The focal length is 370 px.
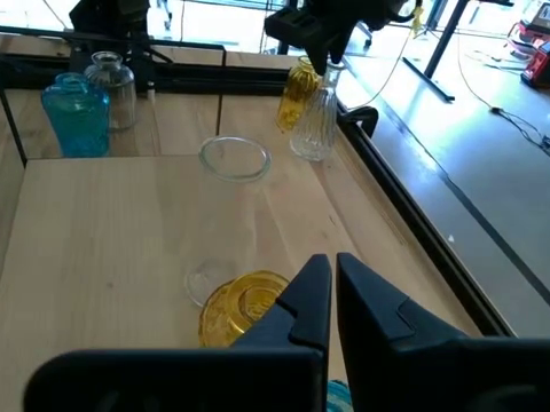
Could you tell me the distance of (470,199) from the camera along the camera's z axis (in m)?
2.115

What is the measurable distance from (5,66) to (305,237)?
0.497 meters

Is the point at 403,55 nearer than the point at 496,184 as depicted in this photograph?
No

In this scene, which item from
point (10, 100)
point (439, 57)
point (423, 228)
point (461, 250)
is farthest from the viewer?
point (439, 57)

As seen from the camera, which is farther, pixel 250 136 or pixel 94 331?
pixel 250 136

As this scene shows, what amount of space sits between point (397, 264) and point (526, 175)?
2531 millimetres

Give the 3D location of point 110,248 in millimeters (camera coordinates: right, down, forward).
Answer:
(-147, 39, 346)

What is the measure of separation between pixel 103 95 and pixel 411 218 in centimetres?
42.4

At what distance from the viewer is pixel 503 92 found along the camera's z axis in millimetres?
3428

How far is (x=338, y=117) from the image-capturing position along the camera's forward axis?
66.7 centimetres

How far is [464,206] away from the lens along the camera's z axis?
2058 mm

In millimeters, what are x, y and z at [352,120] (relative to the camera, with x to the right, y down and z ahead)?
(137, -150, 654)

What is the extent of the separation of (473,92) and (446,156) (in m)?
1.329

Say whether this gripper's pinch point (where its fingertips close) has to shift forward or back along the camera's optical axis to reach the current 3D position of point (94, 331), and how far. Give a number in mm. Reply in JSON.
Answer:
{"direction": "forward", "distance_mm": 182}

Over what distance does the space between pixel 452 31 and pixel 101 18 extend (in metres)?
3.314

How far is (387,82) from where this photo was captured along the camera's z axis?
122.36 inches

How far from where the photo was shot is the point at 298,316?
6.8 cm

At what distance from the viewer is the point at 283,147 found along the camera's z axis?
0.589 m

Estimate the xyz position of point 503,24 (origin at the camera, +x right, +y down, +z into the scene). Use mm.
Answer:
(2569, -2041, 4028)

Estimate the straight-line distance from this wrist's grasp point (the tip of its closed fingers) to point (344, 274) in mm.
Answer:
20

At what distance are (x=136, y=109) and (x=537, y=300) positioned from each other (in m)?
1.863

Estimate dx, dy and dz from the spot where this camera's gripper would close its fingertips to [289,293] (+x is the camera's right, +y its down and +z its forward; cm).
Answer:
(-1.4, 0.0, -3.0)

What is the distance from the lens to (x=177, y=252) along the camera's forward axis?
35.5cm

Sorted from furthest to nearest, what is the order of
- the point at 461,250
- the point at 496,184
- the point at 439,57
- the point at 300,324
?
1. the point at 439,57
2. the point at 496,184
3. the point at 461,250
4. the point at 300,324

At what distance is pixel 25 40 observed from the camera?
0.673m

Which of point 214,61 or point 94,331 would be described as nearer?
point 94,331

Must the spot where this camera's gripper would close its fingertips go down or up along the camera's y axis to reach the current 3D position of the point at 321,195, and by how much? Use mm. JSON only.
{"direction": "up", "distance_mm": 34}
